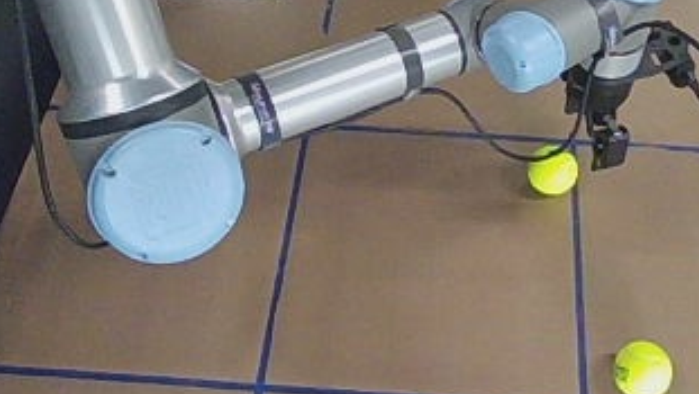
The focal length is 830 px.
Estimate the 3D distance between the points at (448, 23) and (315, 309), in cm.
42.7
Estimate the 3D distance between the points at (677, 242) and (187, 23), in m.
0.841
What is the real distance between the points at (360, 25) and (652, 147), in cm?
50.7
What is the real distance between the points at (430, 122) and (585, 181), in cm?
24.7
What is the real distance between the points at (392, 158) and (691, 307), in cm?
45.9
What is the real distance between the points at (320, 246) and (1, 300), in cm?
42.0
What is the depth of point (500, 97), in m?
1.290
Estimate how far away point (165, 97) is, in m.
0.624
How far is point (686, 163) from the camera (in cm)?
121.8
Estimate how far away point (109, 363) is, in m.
1.037
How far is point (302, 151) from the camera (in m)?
1.221
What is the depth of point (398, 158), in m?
1.220
